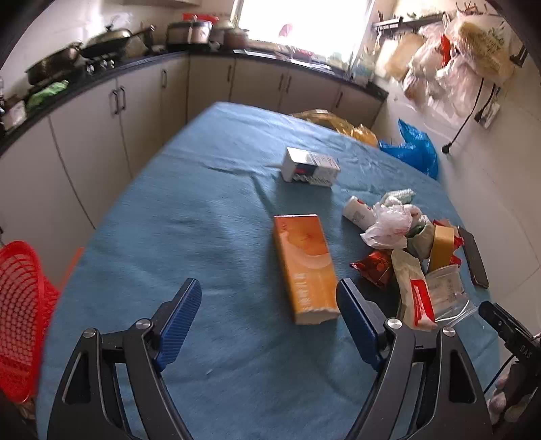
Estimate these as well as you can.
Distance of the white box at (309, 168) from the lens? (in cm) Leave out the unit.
26.8

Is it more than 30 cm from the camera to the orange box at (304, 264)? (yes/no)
no

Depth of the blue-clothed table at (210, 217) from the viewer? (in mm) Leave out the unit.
215

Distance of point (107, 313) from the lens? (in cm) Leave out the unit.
12.3

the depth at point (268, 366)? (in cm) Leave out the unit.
13.5

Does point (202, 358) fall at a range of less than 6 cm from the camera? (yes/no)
no

